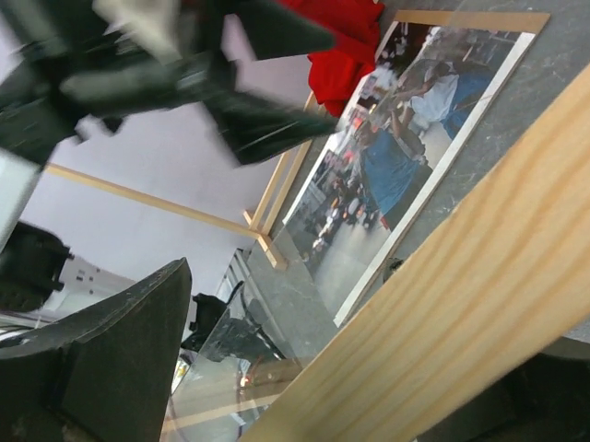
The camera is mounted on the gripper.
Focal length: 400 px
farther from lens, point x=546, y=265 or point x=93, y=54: point x=93, y=54
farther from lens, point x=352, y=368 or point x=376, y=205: point x=376, y=205
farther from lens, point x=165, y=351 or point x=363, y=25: point x=363, y=25
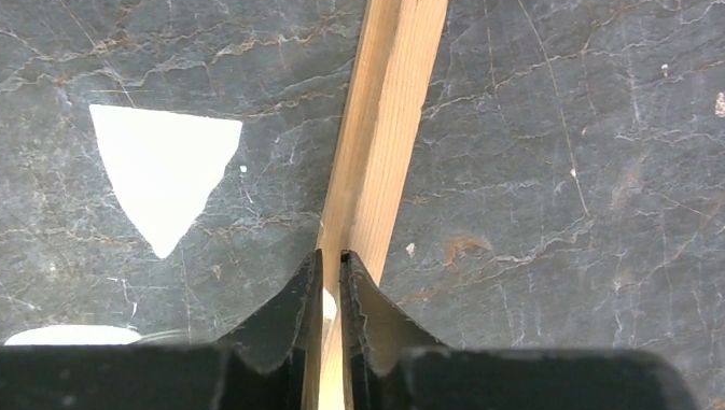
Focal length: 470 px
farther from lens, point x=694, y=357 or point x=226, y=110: point x=694, y=357
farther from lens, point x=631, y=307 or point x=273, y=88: point x=631, y=307
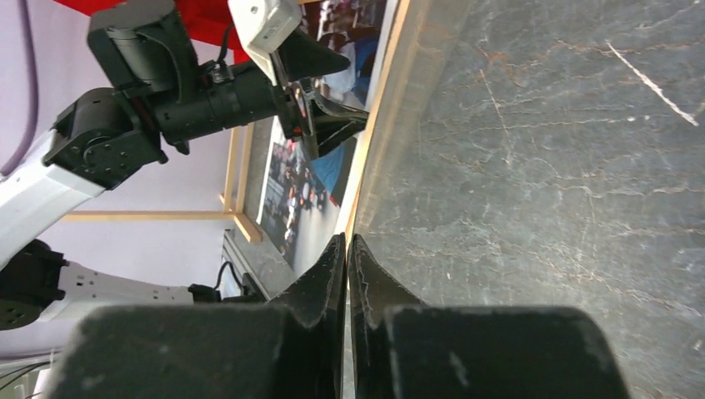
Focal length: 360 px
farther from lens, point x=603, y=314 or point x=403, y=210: point x=403, y=210
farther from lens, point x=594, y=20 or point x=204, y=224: point x=204, y=224
